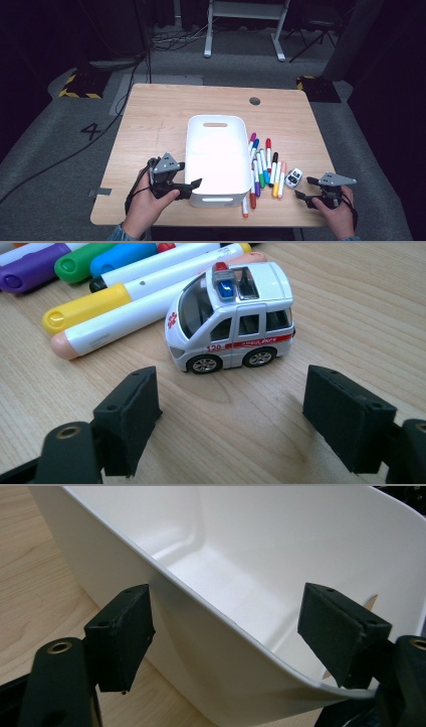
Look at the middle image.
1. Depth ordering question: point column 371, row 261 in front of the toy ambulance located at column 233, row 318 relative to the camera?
No
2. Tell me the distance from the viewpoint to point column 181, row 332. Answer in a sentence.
Relative to the camera, point column 181, row 332 sits at a depth of 0.085 metres.
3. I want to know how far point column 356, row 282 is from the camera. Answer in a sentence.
From the viewpoint of this photo, point column 356, row 282 is 0.152 metres away.
